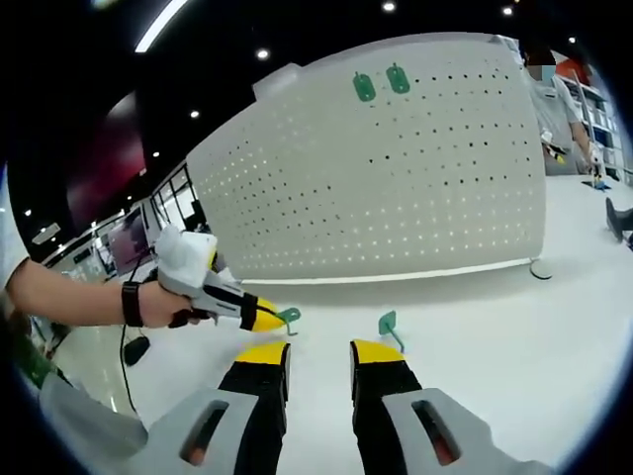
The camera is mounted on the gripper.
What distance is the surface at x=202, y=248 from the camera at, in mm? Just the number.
213
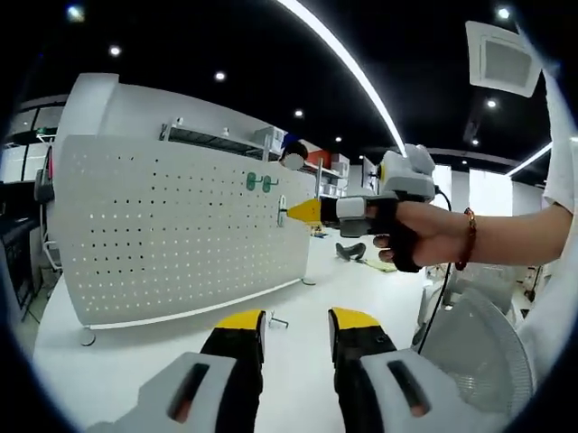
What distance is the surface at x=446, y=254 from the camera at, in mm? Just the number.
151
